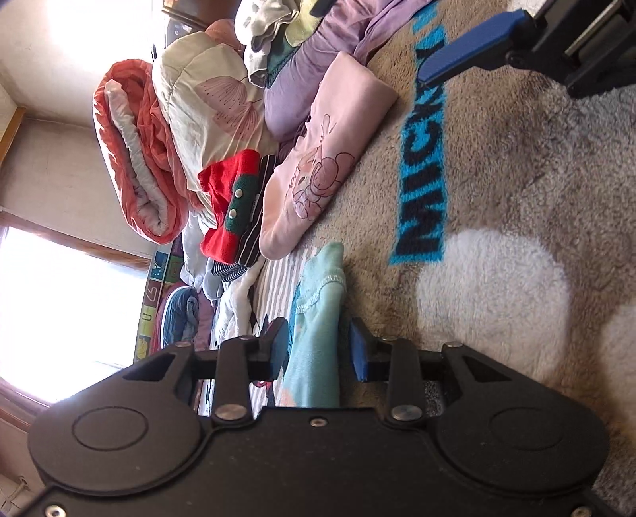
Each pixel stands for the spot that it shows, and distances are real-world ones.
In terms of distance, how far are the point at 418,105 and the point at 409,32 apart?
0.272ft

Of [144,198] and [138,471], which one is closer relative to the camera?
[138,471]

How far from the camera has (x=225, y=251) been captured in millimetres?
432

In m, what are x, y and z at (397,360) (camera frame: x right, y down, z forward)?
(0.023, 0.031, 0.083)

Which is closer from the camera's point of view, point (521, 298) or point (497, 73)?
point (521, 298)

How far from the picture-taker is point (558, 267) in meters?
0.064

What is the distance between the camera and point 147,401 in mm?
55

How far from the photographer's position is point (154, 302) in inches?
59.90

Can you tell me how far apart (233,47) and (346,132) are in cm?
53.7

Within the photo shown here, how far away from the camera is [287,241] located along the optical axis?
0.280m

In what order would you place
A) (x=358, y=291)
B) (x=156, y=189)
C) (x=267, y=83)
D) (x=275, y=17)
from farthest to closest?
(x=156, y=189)
(x=267, y=83)
(x=275, y=17)
(x=358, y=291)

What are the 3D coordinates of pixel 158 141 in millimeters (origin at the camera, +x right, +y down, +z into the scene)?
(-413, -294, 638)

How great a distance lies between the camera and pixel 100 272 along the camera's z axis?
150.8 centimetres

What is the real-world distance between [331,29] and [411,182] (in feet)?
0.853

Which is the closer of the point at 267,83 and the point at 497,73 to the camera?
the point at 497,73

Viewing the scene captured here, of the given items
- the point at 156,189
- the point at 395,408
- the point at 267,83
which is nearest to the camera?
the point at 395,408

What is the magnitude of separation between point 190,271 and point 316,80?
1.087 m

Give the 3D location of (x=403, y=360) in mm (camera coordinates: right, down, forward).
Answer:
(25, 31, 83)

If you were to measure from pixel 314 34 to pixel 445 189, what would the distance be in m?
0.313

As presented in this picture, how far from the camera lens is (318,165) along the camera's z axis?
0.225 meters

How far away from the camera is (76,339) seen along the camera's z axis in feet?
4.533

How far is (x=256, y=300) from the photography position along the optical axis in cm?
41.0

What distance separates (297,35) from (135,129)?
1.843ft
